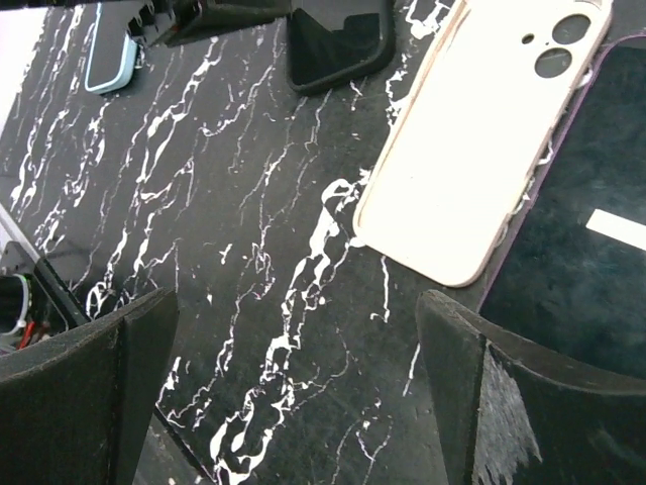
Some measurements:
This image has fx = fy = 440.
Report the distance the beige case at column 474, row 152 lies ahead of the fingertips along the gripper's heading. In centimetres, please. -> roughly 9.5 cm
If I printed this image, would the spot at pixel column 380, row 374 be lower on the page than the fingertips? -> yes
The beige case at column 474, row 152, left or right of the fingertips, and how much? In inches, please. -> right by 3.5 in
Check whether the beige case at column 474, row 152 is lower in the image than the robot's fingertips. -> no
